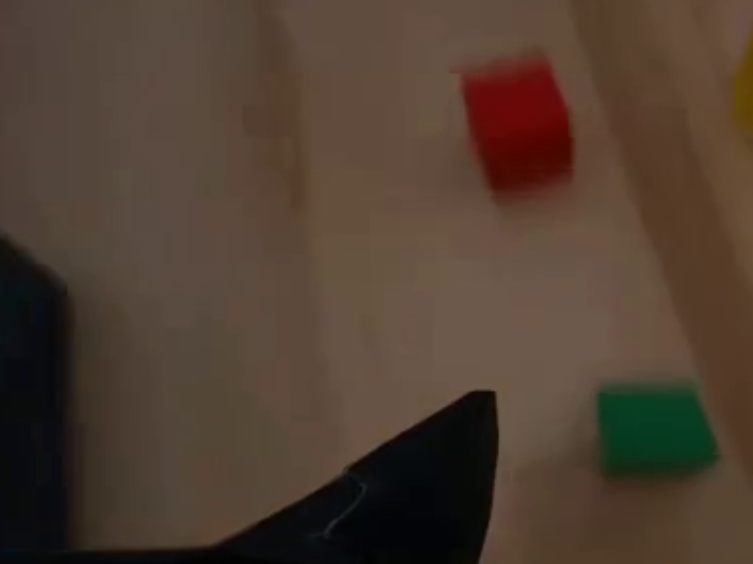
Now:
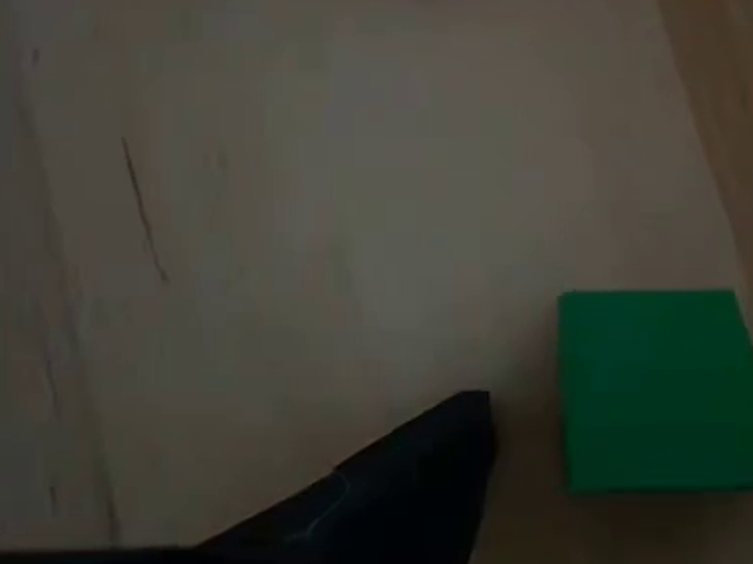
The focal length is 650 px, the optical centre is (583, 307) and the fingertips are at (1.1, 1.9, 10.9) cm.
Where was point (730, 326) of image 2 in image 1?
[690, 402]
